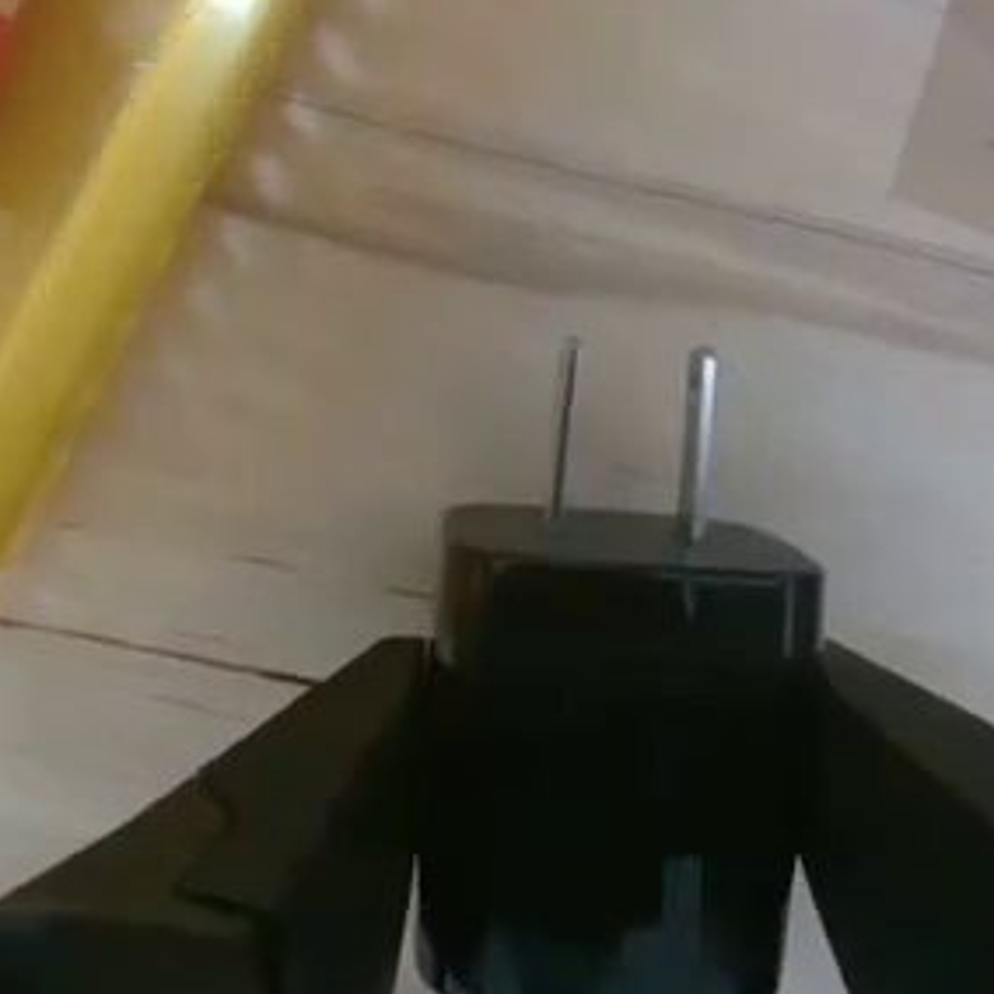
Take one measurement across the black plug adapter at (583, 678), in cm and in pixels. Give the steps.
Actual size ~ 3.2 cm
Opposite edges: (435, 666), (815, 697)
Apparent size = sqrt((815 - 435)**2 + (697 - 666)**2) = 381 px
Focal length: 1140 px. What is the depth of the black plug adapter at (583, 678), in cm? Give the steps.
Depth = focal length * actual size / apparent size = 1140 * 3.2 / 381 = 9.6 cm
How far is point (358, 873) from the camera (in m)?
0.076
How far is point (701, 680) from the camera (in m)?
0.093
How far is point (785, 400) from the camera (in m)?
0.121
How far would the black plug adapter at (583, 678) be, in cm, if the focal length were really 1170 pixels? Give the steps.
Depth = focal length * actual size / apparent size = 1170 * 3.2 / 381 = 9.8 cm
